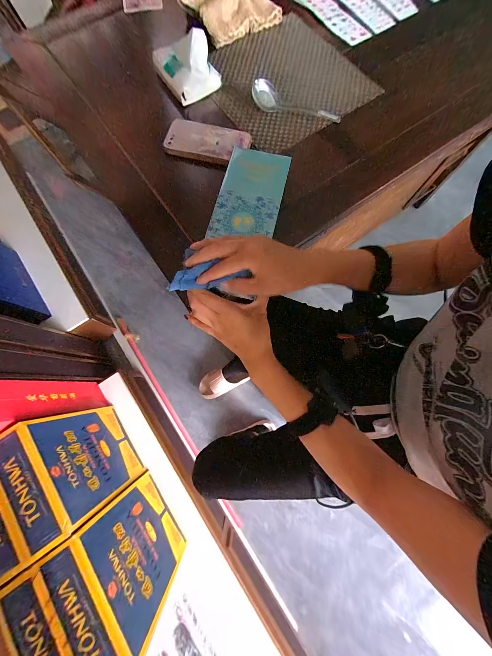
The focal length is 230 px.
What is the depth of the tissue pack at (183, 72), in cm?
43.2
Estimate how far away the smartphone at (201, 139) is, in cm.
41.8
